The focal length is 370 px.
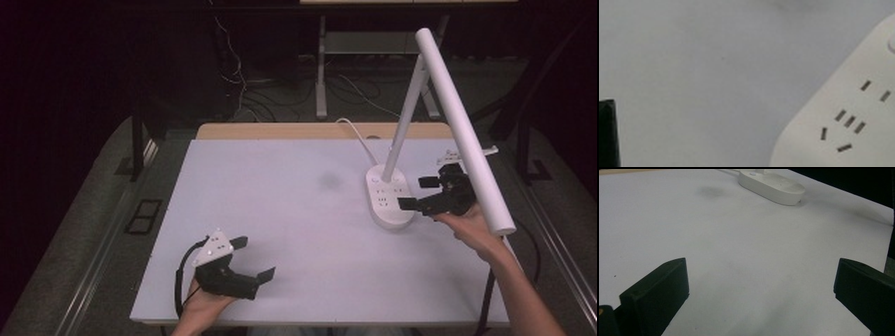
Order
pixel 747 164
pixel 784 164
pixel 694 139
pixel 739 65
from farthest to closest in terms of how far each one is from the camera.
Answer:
pixel 739 65 → pixel 694 139 → pixel 747 164 → pixel 784 164

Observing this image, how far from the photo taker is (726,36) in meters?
0.297

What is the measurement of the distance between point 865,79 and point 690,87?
13.1cm

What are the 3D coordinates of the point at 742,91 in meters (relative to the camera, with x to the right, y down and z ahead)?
(-0.003, 0.006, 0.263)

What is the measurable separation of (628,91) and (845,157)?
0.598 feet

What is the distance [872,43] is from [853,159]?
0.248ft

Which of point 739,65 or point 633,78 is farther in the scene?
point 633,78

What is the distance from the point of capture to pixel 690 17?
32.0 centimetres

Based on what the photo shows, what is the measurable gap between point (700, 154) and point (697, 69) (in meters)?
0.071

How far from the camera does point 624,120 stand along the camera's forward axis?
0.279 meters

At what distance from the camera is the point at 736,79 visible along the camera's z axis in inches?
10.66

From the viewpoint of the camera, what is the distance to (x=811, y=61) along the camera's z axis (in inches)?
10.26

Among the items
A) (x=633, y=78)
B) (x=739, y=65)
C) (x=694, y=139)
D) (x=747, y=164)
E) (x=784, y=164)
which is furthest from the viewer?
(x=633, y=78)

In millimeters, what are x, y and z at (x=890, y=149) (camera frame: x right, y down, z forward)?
(73, 33, 183)

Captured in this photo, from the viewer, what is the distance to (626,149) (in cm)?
26.5

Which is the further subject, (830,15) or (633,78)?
(633,78)

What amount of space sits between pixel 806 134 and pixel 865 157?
33 millimetres

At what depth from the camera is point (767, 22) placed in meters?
0.292

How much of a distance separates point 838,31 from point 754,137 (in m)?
0.101

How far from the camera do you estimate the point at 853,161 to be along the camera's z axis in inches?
7.28

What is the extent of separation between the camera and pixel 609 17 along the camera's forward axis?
0.351 metres

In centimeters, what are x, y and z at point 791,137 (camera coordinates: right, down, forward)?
(2.5, 3.0, 20.2)
